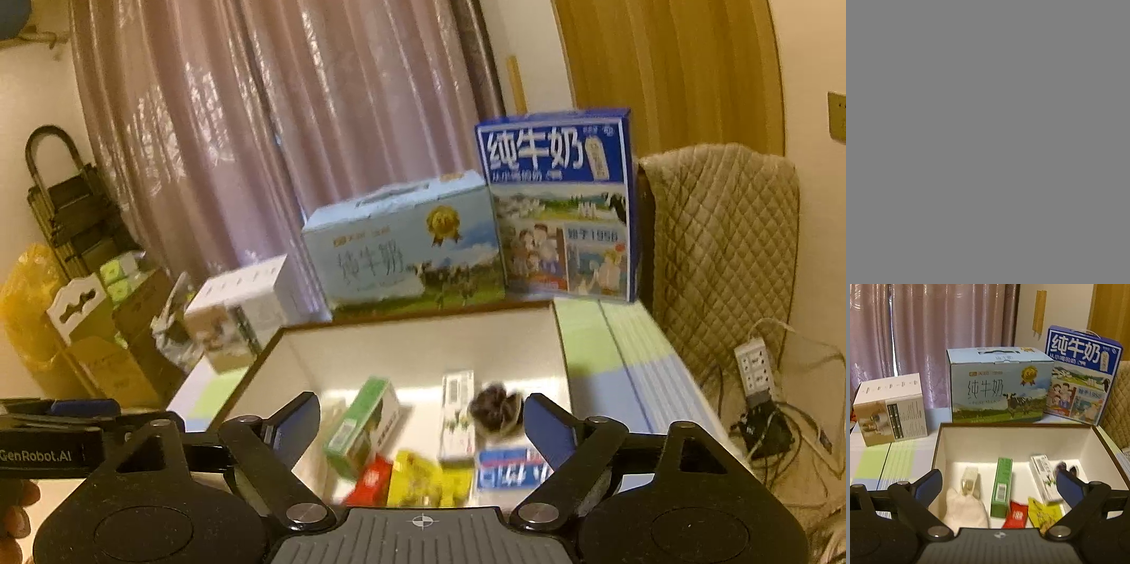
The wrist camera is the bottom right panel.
Estimate the green carton at <1003, 486>'s real width, not how big it looks in the image. Answer: 3.1 centimeters
Length of the straight line joining the light blue milk case at <999, 387> and the white appliance box at <891, 409>? Answer: 27.7 centimeters
Nearer to camera: the light blue milk case at <999, 387>, or the yellow sachet at <1044, 512>? Answer: the yellow sachet
